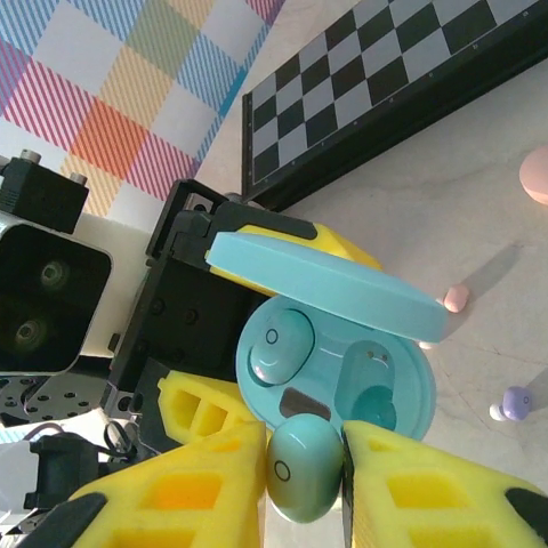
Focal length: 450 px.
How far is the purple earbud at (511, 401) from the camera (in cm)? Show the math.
True size ≈ 2.0 cm
Edges: (511, 387), (511, 419)
Size in pixels = 419 − 387 = 32 px
Depth = focal length × true size ÷ size in pixels = 450 × 2.0 ÷ 32 = 28.1 cm
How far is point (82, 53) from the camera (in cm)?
60.9
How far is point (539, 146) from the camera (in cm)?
34.3
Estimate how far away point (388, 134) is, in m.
0.432
